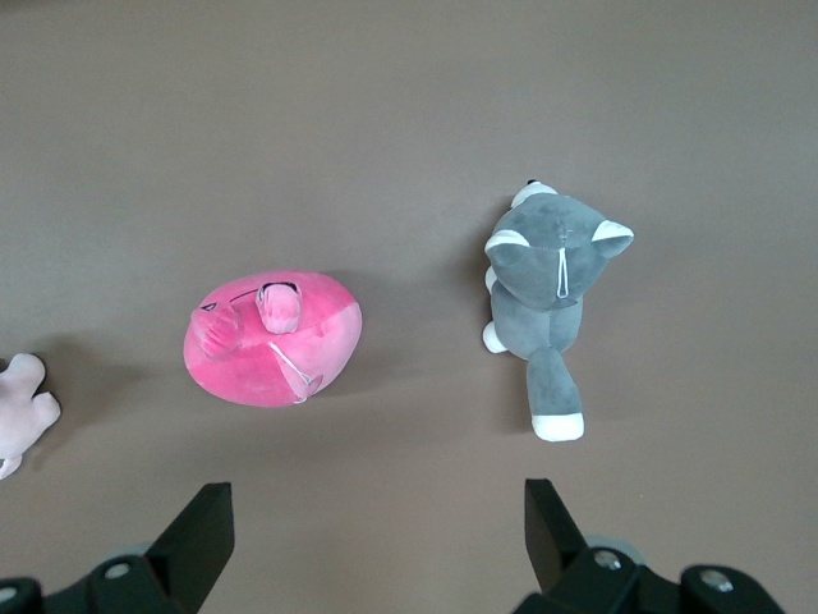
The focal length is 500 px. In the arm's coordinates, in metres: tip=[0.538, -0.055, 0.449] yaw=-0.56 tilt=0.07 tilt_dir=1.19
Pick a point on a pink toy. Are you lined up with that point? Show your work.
Pink toy: pixel (271, 338)
Going straight down, the gripper lands at: (405, 338)
Offset right in the image ≈ -0.122 m
Offset up in the image ≈ 0.019 m
Image right, in the arm's axes = (cos(yaw), sin(yaw)) = (cos(-0.56), sin(-0.56)) = (0.847, -0.531)
Image up, in the arm's axes = (-sin(yaw), cos(yaw)) = (0.531, 0.847)
Move = offset right × image right + offset up × image up = -0.122 × (0.847, -0.531) + 0.019 × (0.531, 0.847) = (-0.093, 0.081) m
Goal = tip + move = (0.538, -0.055) + (-0.093, 0.081) = (0.445, 0.026) m
Distance to move = √((-0.093)² + 0.081²) = 0.123 m
Lined up (within 0.02 m)? 0.123 ≥ 0.02, so no
